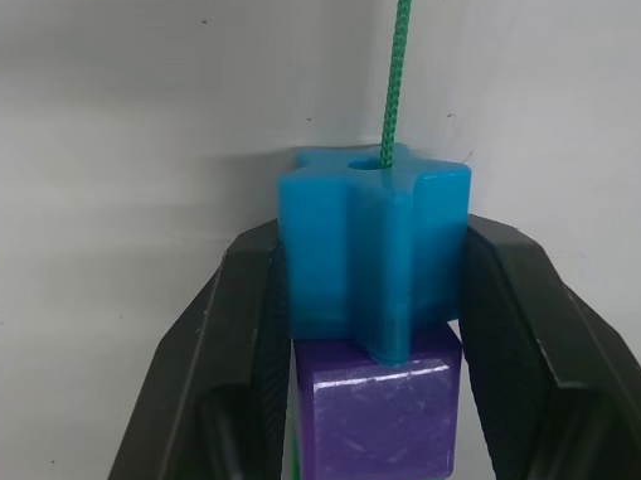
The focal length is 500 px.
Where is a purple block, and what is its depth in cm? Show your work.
Location: (378, 408)
Opposite edges: (298, 407), (457, 405)
Size in the image = √((457 − 298)² + (407 − 405)²) = 159 px
True size ≈ 2.7 cm
Distance from the camera = focal length × true size / size in the image = 500 × 2.7 / 159 = 8.5 cm
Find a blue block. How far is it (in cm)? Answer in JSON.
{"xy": [372, 250], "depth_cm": 7.8}
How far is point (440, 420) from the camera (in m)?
0.08
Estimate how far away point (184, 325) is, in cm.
6.7
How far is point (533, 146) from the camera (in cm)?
11.0
